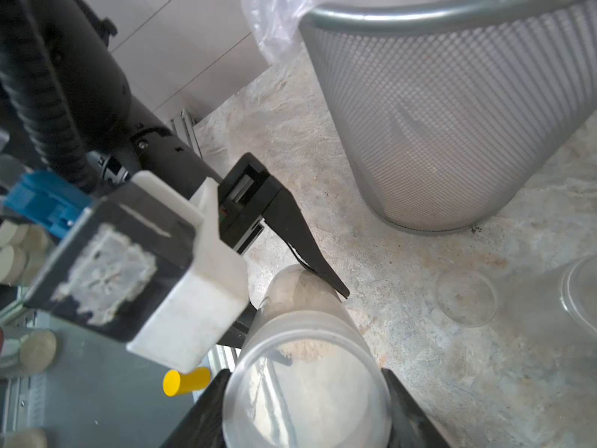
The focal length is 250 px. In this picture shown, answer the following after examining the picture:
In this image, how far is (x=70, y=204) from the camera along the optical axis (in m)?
0.07

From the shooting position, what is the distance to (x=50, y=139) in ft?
0.24

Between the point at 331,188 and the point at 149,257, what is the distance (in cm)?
37.9

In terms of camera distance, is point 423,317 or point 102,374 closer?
point 423,317

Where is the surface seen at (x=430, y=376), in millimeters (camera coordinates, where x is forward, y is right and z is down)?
(285, 156, 168)

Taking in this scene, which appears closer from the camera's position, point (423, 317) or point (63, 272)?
point (63, 272)

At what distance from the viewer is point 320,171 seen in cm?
44.8

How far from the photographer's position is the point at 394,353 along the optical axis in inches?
12.07

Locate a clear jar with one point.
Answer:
(302, 306)

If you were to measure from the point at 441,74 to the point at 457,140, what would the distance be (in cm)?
6.2

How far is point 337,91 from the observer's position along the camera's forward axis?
7.25 inches

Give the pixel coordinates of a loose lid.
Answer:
(465, 296)

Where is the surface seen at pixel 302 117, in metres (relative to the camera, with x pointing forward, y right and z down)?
(0.513, 0.008, -0.197)

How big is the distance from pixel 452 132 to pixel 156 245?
18.9 cm

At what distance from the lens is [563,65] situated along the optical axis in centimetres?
12.3

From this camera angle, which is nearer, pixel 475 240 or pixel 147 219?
pixel 147 219

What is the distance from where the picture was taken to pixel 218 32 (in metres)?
0.58

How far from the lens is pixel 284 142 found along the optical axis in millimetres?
505
